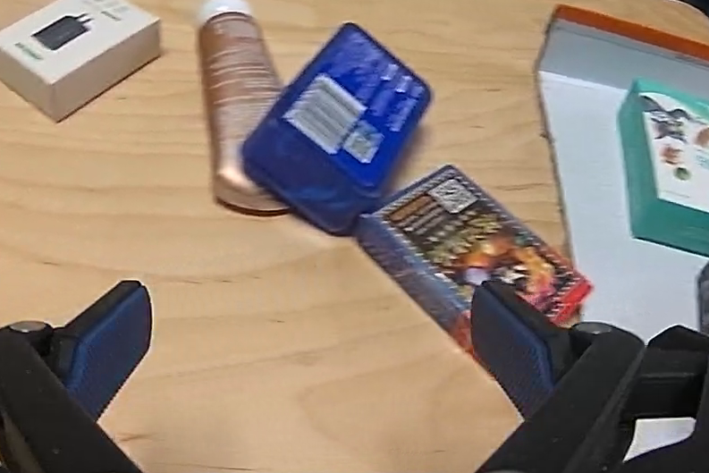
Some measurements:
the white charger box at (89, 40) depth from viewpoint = 32.9cm
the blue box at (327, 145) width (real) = 5.8cm
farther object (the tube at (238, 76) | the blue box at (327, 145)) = The tube
